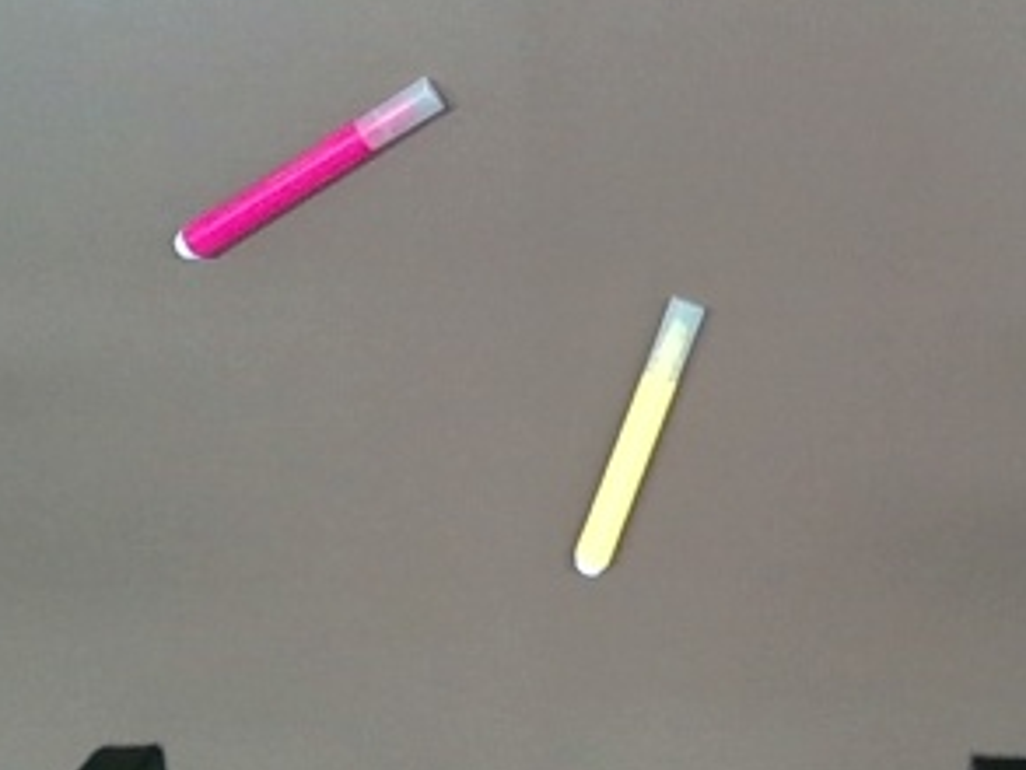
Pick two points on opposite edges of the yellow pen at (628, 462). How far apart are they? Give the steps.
True span ≈ 13.5 cm
Edges: (585, 576), (691, 302)
Apparent span = √((691 - 585)² + (576 - 302)²) = 294 px
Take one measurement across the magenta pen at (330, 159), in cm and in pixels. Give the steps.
True span ≈ 13.5 cm
Edges: (179, 254), (437, 92)
Apparent span = √((437 - 179)² + (254 - 92)²) = 305 px
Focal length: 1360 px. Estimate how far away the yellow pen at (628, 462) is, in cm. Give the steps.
Distance from the camera = focal length × true span / apparent span = 1360 × 13.5 / 294 = 62.4 cm
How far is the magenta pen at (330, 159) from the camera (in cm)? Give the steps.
Distance from the camera = focal length × true span / apparent span = 1360 × 13.5 / 305 = 60.2 cm
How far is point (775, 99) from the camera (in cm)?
57.6
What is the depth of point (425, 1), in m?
0.574
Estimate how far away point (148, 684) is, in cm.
64.0
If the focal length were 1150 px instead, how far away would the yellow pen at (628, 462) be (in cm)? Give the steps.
Distance from the camera = focal length × true span / apparent span = 1150 × 13.5 / 294 = 52.8 cm
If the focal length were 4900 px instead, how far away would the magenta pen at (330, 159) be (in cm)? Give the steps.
Distance from the camera = focal length × true span / apparent span = 4900 × 13.5 / 305 = 216.9 cm
